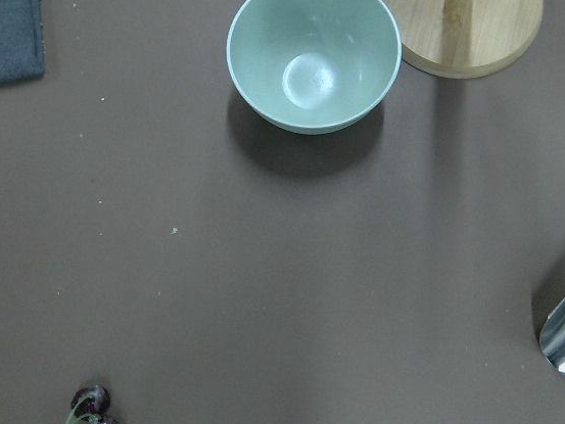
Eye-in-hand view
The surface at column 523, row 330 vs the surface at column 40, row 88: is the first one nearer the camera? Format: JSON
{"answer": true}
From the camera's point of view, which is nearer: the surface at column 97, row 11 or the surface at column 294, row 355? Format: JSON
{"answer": "surface at column 294, row 355"}
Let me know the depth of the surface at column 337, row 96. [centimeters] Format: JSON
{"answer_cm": 40.2}
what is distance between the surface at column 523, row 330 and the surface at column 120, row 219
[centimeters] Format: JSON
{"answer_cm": 33.7}
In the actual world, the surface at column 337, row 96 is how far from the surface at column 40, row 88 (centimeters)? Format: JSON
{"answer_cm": 26.7}
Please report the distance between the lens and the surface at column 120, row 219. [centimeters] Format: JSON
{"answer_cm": 40.0}
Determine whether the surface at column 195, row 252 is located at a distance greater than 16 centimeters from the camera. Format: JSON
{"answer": true}
